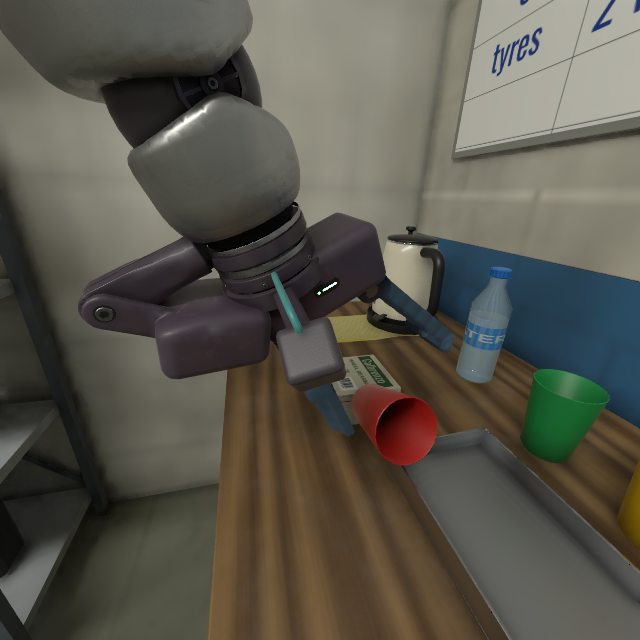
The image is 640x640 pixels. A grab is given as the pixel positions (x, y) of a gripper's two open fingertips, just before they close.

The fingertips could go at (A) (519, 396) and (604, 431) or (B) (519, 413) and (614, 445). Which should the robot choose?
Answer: A

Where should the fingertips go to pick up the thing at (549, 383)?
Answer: [[520, 389], [609, 423]]

